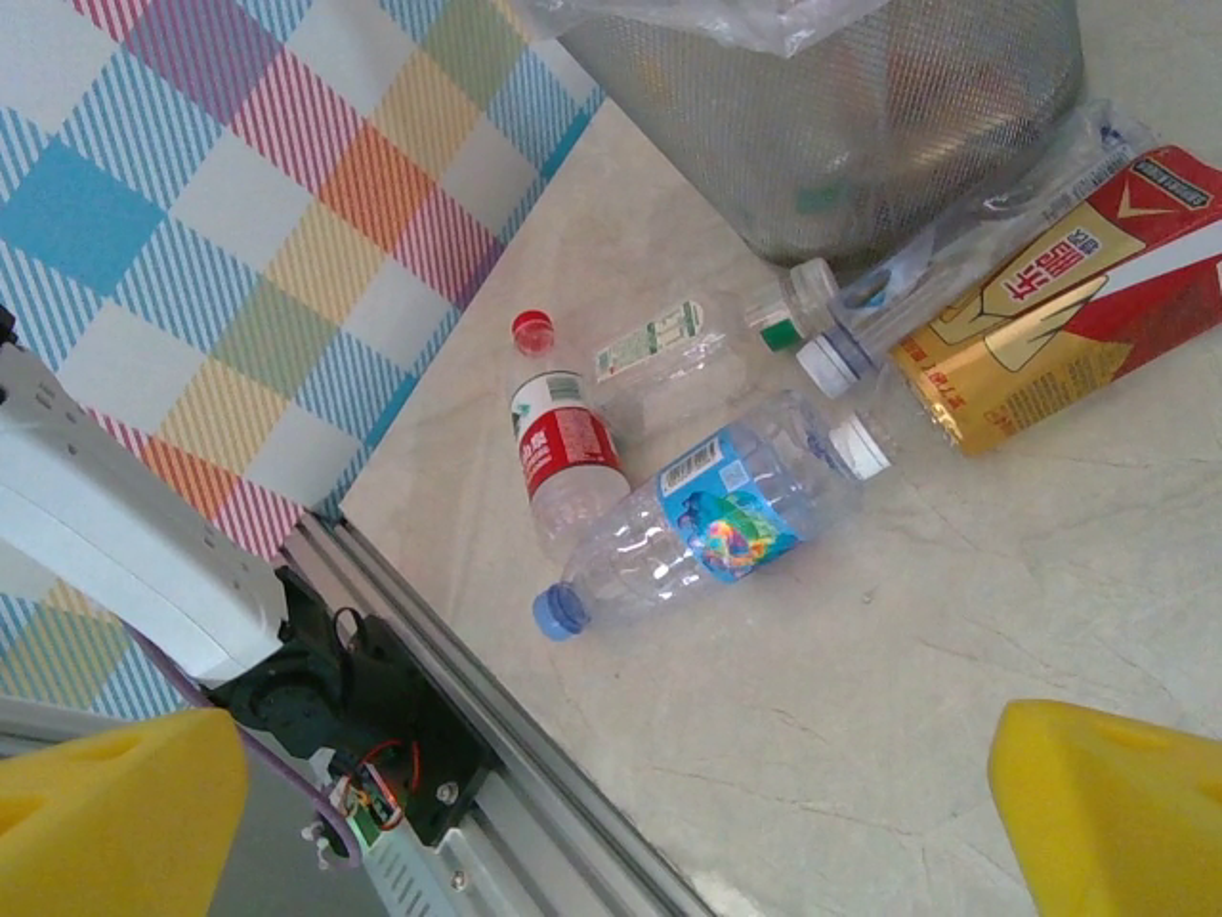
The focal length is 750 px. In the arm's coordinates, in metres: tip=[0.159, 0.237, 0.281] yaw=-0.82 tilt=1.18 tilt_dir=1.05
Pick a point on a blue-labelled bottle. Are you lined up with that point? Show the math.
Blue-labelled bottle: pixel (774, 478)
Going straight down, the gripper lands at: (1051, 906)
Error right in the image: about -0.053 m
Error up in the image: about 0.174 m
Image right, in the arm's axes = (cos(yaw), sin(yaw)) = (cos(-0.82), sin(-0.82)) = (0.682, -0.731)
Image up, in the arm's axes = (-sin(yaw), cos(yaw)) = (0.731, 0.682)
Move = error right * image right + error up * image up = -0.053 * (0.682, -0.731) + 0.174 * (0.731, 0.682) = (0.091, 0.157) m
Target = tip + move = (0.159, 0.237) + (0.091, 0.157) = (0.250, 0.394) m
Length of the move = sqrt(0.091^2 + 0.157^2) = 0.181 m
Lined up (within 0.02 m)? 0.181 >= 0.02, so no
